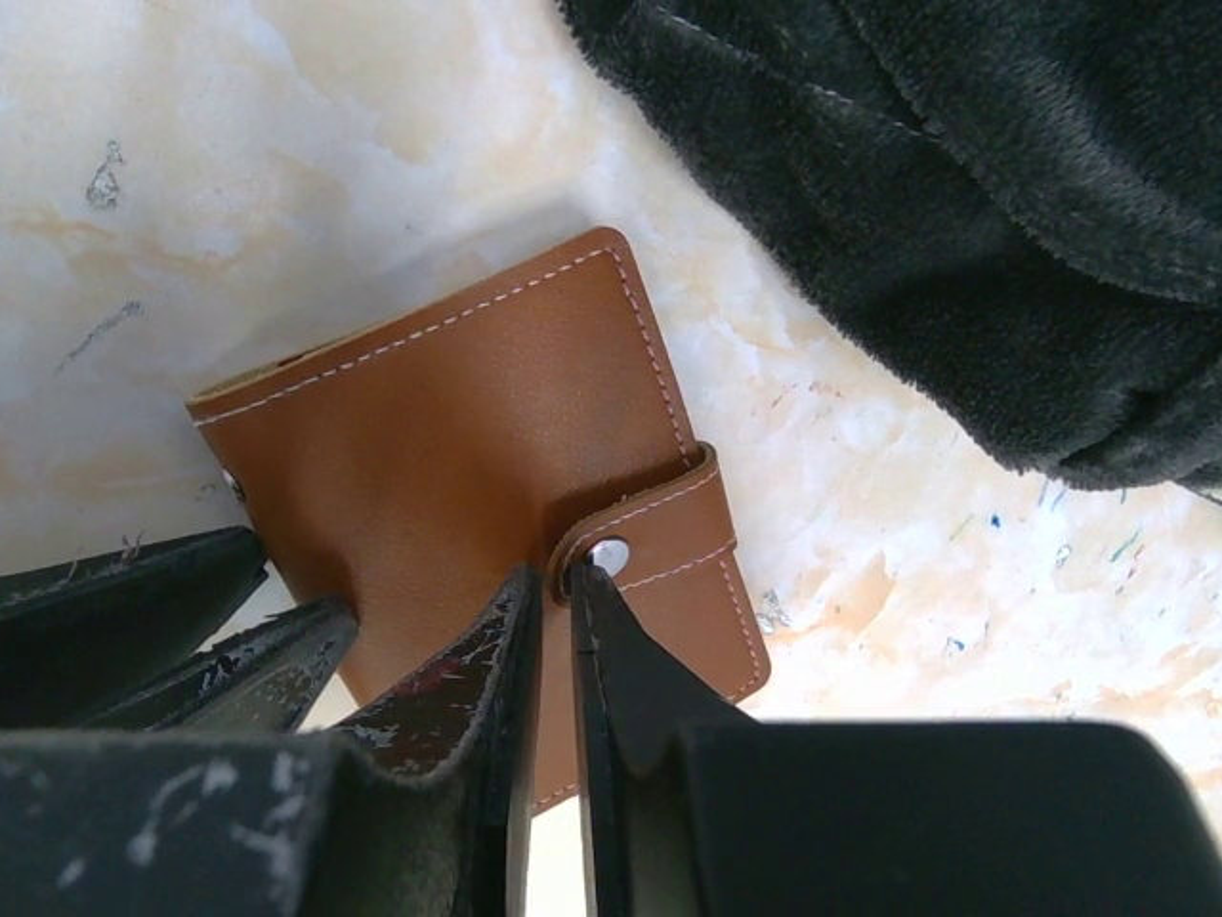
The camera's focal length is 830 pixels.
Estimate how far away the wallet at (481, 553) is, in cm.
15.4
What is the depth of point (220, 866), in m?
0.030
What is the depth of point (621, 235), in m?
0.141
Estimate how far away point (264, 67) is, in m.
0.129
